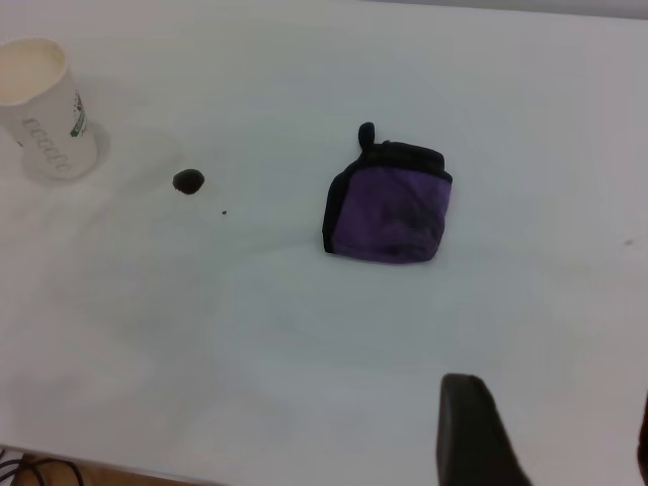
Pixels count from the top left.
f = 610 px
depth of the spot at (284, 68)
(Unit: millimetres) 695
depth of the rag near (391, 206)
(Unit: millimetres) 562
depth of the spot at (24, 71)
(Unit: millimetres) 578
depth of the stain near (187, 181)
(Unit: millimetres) 613
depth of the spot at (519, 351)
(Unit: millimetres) 498
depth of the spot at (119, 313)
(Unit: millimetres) 536
